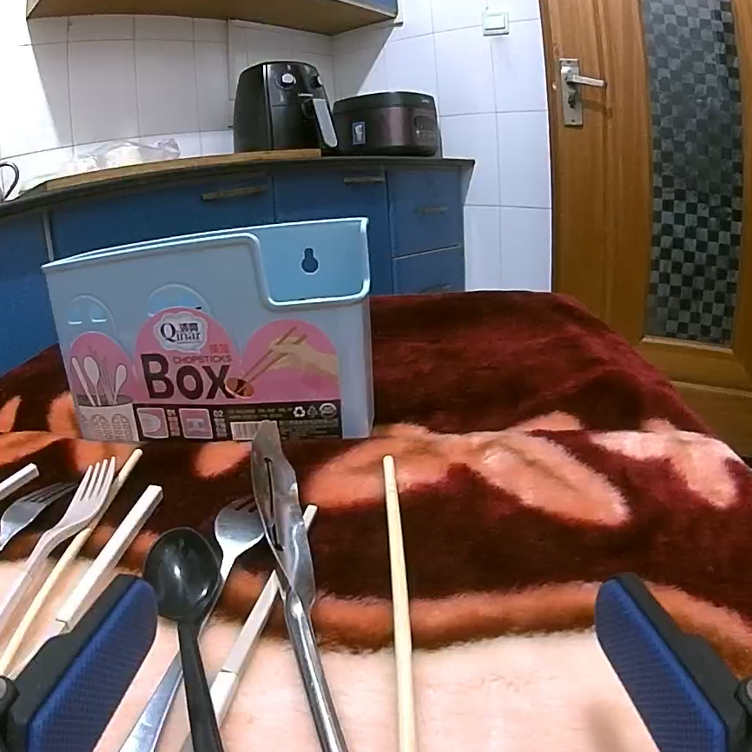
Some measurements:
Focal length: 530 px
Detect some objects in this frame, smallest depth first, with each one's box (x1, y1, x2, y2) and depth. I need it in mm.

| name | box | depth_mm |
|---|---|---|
| black air fryer | [233, 61, 338, 152] | 1130 |
| black air fryer | [333, 91, 440, 156] | 1314 |

